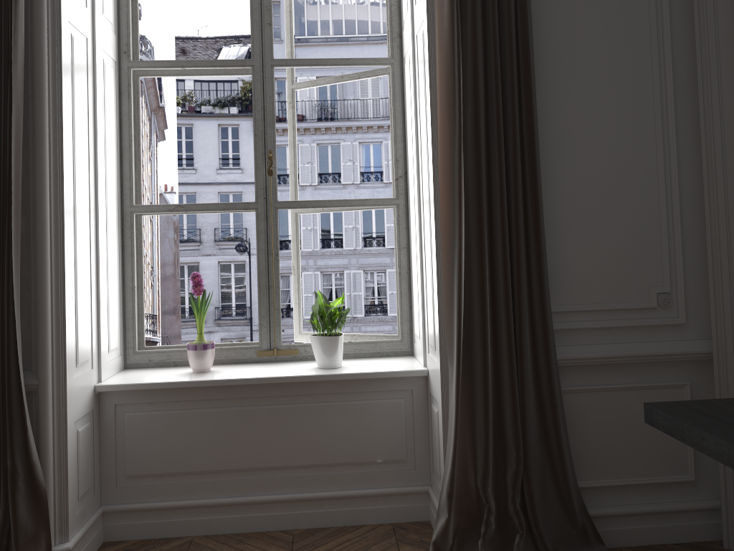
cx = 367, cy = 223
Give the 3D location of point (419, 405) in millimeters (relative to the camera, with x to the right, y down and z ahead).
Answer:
(243, 838, 2926)

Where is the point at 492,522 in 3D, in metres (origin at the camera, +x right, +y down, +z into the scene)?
(0.47, 1.12, 2.38)

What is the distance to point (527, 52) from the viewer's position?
2536mm

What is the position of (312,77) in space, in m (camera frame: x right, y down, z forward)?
(-0.53, -1.42, 6.18)

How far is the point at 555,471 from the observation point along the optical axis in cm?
248

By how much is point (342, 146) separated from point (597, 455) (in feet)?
13.5

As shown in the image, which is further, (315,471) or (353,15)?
(353,15)

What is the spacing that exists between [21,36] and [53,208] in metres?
0.66

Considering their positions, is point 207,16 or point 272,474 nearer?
point 272,474

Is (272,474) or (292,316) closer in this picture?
(272,474)

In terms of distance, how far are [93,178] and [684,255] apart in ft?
8.53

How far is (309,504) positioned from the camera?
113 inches

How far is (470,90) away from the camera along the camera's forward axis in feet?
8.23

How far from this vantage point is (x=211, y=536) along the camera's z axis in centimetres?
281

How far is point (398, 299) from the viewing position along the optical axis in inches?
128

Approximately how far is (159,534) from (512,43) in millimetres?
2587

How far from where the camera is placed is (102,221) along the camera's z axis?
2900mm

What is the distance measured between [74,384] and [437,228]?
5.25 feet

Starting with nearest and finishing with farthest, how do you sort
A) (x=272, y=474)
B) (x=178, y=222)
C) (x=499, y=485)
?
(x=499, y=485), (x=272, y=474), (x=178, y=222)

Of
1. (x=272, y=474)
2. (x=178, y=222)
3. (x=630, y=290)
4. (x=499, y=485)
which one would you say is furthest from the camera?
(x=178, y=222)

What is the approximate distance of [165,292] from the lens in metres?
5.87

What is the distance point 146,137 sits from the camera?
19.3 feet

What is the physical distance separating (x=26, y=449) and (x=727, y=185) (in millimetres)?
2889
